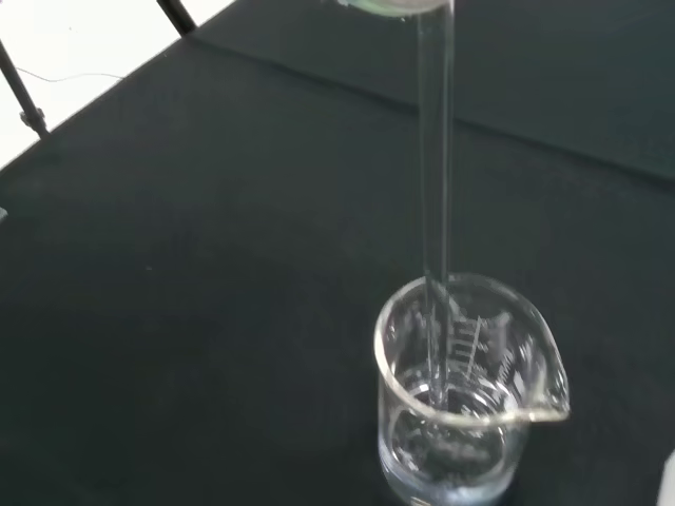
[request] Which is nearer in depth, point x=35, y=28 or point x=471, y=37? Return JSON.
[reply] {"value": "point x=471, y=37"}
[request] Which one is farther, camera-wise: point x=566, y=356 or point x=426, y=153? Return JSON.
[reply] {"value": "point x=426, y=153"}
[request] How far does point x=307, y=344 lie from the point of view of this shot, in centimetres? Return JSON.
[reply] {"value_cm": 35.8}
